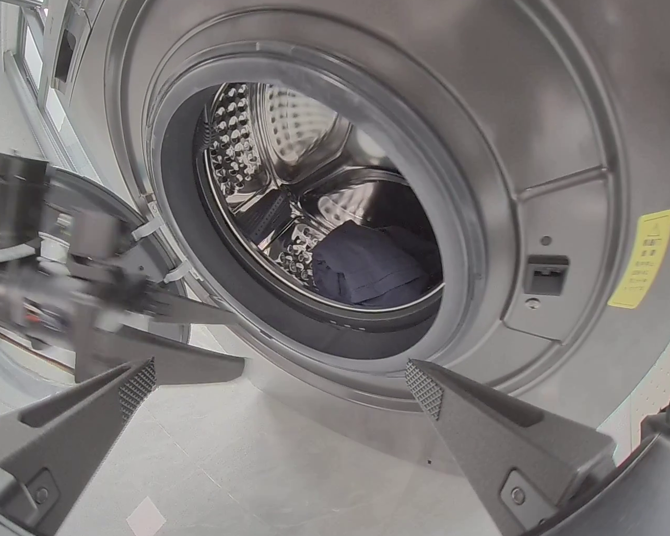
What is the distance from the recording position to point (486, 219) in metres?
0.13

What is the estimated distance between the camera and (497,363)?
18.9 cm

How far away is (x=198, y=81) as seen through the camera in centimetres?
13.1

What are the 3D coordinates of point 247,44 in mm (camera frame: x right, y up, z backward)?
(-40, 116, -107)

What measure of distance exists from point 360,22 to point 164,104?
16.4cm

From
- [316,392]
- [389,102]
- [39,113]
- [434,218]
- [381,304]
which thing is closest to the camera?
[389,102]

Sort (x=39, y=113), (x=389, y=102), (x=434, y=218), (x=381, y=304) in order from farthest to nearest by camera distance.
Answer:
1. (x=39, y=113)
2. (x=381, y=304)
3. (x=434, y=218)
4. (x=389, y=102)

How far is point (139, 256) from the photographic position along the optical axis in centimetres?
29.2

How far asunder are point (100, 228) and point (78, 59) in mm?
226

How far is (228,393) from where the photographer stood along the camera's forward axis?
2.184 feet

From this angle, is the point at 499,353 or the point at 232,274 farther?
the point at 232,274

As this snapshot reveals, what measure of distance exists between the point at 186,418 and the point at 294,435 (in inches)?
12.28

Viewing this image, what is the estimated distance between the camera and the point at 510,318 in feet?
0.52

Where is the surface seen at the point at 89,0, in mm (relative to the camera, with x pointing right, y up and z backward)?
(-189, 216, -91)

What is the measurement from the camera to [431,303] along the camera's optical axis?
0.27m

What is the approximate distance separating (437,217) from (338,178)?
397mm

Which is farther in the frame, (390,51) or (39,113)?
(39,113)

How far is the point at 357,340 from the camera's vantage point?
31.3 cm

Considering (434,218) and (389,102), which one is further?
(434,218)

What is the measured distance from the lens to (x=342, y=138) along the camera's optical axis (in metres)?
0.43

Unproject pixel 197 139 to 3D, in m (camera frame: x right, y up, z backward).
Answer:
(-0.143, 0.137, -0.242)

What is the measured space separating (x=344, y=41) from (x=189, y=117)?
17.2cm

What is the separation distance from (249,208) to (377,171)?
0.841 feet
